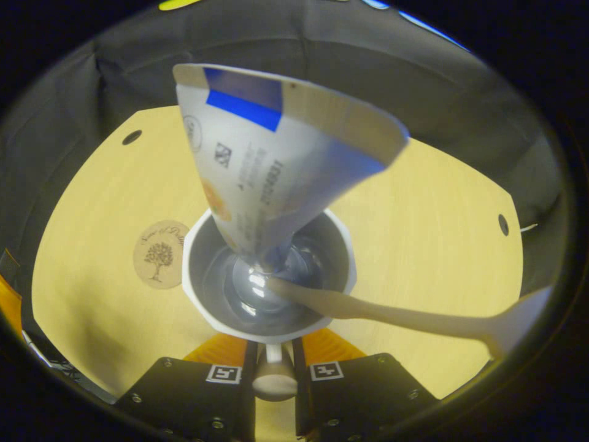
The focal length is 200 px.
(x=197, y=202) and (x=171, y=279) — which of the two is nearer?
(x=171, y=279)

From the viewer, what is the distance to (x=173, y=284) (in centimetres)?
20.6

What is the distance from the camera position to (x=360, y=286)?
21.5 centimetres

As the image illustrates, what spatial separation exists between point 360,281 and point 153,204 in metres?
0.329

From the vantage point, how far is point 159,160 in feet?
1.001

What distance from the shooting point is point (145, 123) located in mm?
387

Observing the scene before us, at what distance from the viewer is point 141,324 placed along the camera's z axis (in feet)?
0.567

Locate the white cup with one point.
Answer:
(268, 279)

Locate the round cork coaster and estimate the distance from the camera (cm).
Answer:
(159, 255), 22.2 cm

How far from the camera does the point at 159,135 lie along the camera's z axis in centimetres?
34.6

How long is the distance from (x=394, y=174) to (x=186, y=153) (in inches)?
14.69

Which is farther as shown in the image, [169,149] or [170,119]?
[170,119]

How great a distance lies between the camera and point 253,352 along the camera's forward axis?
0.083 meters

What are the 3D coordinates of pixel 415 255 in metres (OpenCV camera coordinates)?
(0.169, 0.052, 0.233)

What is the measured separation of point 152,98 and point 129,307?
0.660 metres

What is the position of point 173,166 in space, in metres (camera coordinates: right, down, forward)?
(-0.215, -0.116, 0.296)

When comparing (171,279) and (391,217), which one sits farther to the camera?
(391,217)

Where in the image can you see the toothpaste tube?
(271,165)

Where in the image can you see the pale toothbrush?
(399, 317)

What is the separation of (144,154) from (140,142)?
0.080 meters

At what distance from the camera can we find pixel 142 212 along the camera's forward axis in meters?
0.252
